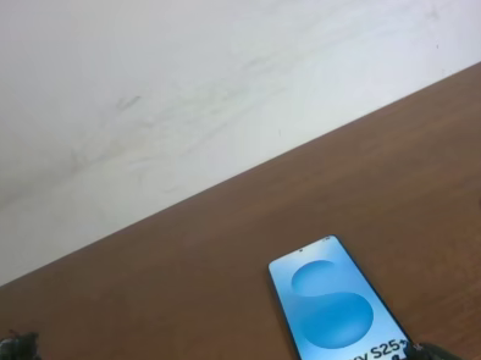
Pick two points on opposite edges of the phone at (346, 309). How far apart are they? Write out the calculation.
Real span ≈ 7.5 cm
Opposite edges: (290, 331), (379, 297)
Apparent span = √((379 − 290)² + (331 − 297)²) = 95 px
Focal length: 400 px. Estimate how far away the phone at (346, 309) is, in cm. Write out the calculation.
Depth = focal length × real span / apparent span = 400 × 7.5 / 95 = 31.6 cm
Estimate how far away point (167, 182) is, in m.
0.626
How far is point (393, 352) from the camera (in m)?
0.269
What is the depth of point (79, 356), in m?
0.419
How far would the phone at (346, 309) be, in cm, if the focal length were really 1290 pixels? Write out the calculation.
Depth = focal length × real span / apparent span = 1290 × 7.5 / 95 = 101.8 cm
